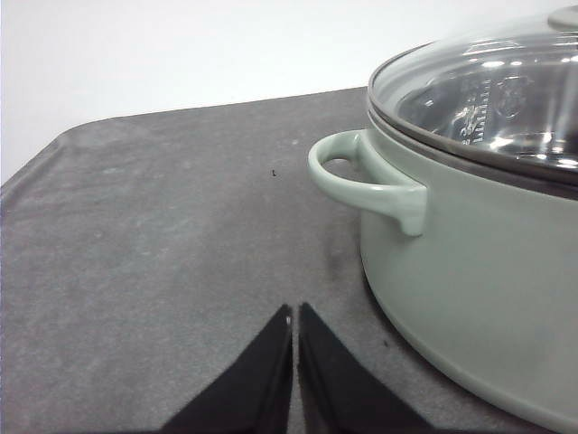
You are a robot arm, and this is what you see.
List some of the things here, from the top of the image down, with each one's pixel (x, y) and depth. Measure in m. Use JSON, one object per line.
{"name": "glass pot lid", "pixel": [506, 97], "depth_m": 0.311}
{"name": "green pot", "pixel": [463, 184], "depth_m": 0.158}

